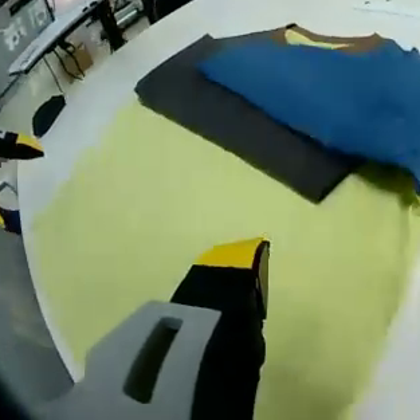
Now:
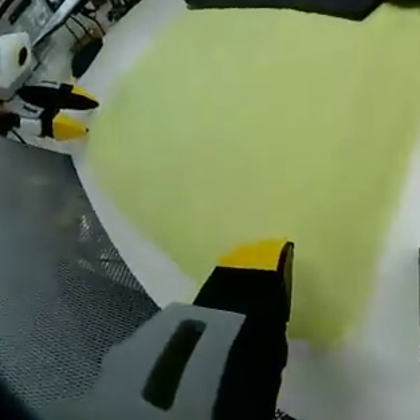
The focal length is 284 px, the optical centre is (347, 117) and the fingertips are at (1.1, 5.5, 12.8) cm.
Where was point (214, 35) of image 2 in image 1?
[159, 151]
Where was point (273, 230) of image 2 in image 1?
out of view
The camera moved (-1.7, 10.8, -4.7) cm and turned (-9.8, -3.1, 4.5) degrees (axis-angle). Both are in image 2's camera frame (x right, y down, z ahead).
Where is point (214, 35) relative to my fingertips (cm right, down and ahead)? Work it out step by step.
Match in image 1: (159, 151)
Lens distortion: too large to triangulate
Estimated depth ≈ 28.0 cm
Right of the camera ≈ -14.7 cm
Down from the camera ≈ -9.0 cm
From the fingertips = (right, down, depth) - fingertips = (-14.7, -9.0, 28.0) - (1.1, 5.5, 12.8) = (-15.8, -14.5, 15.2) cm
Would the fingertips close on that exact spot? no
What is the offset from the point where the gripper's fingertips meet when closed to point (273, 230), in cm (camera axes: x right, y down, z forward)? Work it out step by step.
Match in image 1: out of view, so can't triangulate
Estimated depth ≈ 14.3 cm
Right of the camera ≈ -4.1 cm
Down from the camera ≈ 6.2 cm
From the fingertips = (right, down, depth) - fingertips = (-4.1, 6.2, 14.3) - (1.1, 5.5, 12.8) = (-5.2, 0.7, 1.5) cm
Would the fingertips close on that exact spot? no
